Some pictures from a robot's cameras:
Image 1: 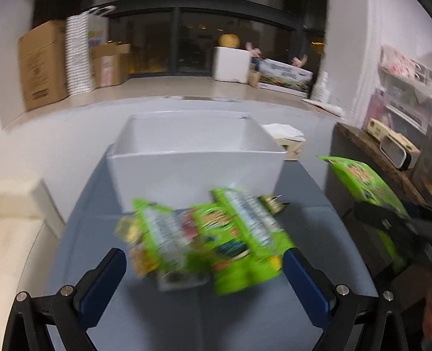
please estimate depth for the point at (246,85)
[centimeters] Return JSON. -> {"estimate_cm": 84.3}
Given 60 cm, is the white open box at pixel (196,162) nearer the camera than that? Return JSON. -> {"estimate": true}
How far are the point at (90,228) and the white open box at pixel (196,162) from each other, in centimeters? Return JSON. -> {"estimate_cm": 22.0}
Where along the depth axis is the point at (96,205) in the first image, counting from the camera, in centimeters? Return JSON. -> {"estimate_cm": 31.8}
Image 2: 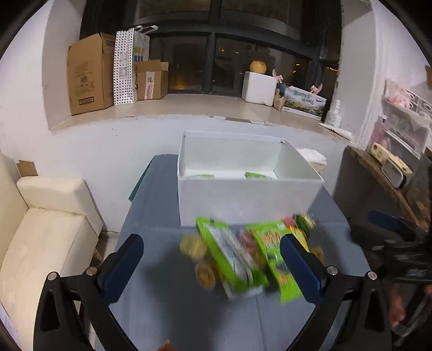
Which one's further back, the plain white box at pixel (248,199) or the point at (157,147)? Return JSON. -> {"estimate": "point at (157,147)"}
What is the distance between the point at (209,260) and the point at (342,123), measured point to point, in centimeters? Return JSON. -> {"estimate_cm": 95.7}
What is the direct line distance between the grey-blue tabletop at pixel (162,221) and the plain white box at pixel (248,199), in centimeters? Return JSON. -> {"estimate_cm": 17.7}
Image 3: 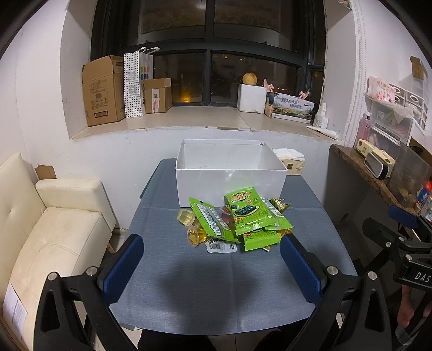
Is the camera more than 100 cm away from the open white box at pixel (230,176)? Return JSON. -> {"estimate": false}
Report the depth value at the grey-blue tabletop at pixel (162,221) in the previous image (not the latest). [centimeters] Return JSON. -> {"estimate_cm": 32.5}
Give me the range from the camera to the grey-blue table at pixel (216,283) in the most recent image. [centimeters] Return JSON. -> {"estimate_cm": 28.1}
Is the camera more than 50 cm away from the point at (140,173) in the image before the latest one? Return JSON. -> {"estimate": true}
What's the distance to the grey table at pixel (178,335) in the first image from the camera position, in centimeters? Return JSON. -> {"estimate_cm": 16.5}
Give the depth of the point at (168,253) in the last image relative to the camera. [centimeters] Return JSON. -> {"estimate_cm": 32.9}
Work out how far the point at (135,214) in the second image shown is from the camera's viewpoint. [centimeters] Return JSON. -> {"estimate_cm": 33.0}
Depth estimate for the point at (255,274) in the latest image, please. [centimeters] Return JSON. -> {"estimate_cm": 29.6}
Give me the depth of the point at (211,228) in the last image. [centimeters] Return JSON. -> {"estimate_cm": 31.6}
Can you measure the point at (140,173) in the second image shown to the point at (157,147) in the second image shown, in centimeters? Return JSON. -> {"estimate_cm": 13.9}
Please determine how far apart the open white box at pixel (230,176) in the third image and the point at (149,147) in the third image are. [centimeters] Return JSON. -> {"estimate_cm": 45.0}
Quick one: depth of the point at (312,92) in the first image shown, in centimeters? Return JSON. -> {"estimate_cm": 81.8}
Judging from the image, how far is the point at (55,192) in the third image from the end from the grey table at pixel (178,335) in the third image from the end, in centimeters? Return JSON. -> {"estimate_cm": 79.2}
